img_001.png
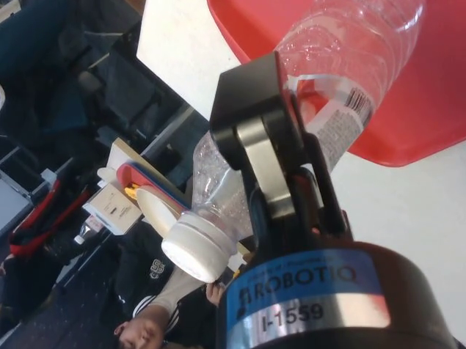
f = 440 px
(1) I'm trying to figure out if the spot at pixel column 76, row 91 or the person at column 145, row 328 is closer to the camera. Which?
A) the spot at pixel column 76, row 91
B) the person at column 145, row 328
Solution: B) the person at column 145, row 328
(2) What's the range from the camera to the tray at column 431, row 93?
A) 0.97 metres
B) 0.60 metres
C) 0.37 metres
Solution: C) 0.37 metres
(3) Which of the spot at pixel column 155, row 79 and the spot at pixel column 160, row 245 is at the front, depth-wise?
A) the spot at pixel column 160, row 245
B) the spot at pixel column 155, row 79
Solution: B) the spot at pixel column 155, row 79
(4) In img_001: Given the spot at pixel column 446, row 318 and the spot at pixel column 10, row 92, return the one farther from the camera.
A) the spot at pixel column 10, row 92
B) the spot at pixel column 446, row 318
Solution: A) the spot at pixel column 10, row 92
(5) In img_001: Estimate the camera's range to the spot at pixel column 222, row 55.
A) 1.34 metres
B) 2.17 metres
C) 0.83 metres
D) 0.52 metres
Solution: D) 0.52 metres
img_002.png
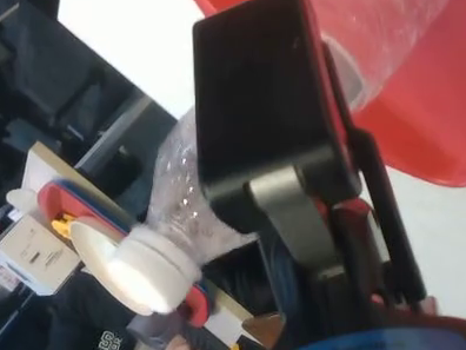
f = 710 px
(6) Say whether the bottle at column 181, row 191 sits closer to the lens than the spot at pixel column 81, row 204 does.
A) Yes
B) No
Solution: A) Yes
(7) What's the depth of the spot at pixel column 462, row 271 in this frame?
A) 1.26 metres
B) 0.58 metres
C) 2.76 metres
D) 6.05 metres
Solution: B) 0.58 metres
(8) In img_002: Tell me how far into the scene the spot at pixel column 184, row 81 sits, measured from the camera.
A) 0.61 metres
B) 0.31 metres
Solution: A) 0.61 metres
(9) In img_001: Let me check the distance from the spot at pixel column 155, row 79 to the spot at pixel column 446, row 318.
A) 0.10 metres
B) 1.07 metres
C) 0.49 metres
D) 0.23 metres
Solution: B) 1.07 metres
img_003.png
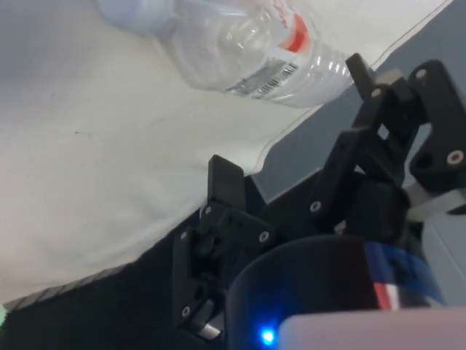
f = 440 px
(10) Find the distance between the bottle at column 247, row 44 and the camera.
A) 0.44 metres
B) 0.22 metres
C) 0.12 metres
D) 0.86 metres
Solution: B) 0.22 metres
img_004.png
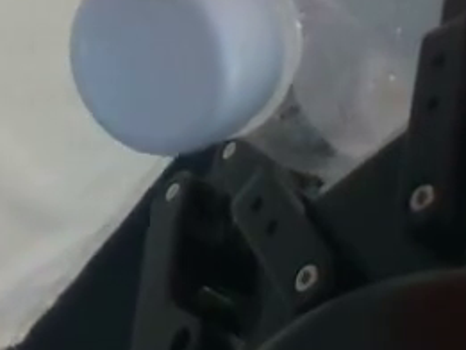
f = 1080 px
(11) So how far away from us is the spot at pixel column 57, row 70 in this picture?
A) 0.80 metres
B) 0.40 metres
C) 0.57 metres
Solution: C) 0.57 metres
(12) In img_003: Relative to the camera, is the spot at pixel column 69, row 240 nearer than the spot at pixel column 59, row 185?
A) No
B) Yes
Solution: A) No
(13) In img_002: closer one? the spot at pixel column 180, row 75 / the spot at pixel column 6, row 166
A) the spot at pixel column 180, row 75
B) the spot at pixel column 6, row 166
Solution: A) the spot at pixel column 180, row 75
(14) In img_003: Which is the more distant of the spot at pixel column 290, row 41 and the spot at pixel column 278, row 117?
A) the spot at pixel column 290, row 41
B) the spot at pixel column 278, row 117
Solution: B) the spot at pixel column 278, row 117
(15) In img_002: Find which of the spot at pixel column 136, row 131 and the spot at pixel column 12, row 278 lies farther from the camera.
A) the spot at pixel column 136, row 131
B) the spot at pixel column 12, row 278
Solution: A) the spot at pixel column 136, row 131
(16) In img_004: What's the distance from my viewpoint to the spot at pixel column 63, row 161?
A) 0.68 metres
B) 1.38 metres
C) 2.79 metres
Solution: A) 0.68 metres
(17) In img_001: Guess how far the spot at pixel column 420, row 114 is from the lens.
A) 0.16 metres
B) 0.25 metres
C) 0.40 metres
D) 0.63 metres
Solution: C) 0.40 metres
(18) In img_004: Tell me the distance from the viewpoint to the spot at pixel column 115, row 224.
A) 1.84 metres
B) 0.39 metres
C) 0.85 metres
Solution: C) 0.85 metres
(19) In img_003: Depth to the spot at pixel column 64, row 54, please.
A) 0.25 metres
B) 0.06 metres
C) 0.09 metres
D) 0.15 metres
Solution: A) 0.25 metres
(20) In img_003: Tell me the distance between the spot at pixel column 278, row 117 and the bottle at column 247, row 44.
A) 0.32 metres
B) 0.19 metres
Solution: A) 0.32 metres
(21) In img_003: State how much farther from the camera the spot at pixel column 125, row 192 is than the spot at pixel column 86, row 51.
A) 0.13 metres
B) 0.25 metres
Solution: B) 0.25 metres
